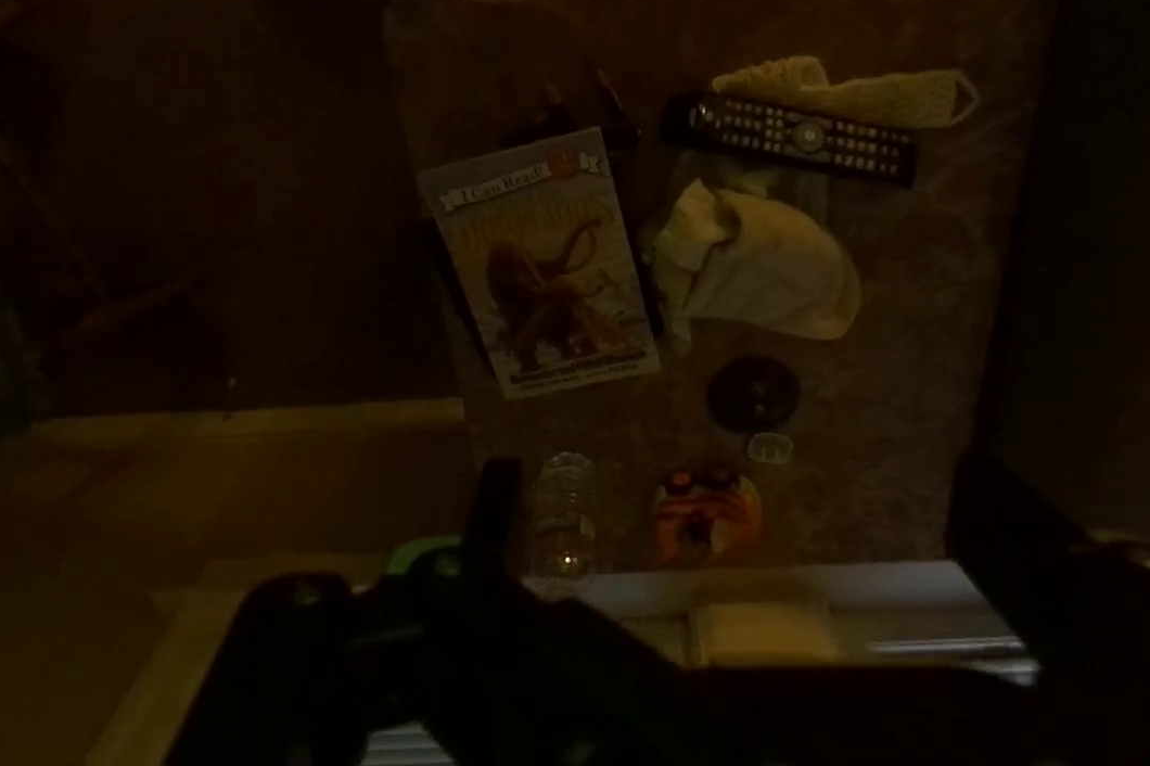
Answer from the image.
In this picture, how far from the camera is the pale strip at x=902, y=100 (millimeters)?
The pale strip at x=902, y=100 sits about 649 mm away.
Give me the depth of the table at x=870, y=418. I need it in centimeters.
Its depth is about 82.8 cm.
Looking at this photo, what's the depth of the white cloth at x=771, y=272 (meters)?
About 0.688 m.
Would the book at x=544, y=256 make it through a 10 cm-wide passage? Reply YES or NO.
NO.
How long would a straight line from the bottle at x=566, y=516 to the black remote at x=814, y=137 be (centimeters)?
About 40.2 cm apart.
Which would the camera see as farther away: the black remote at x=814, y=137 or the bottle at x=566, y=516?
The bottle, it's more distant.
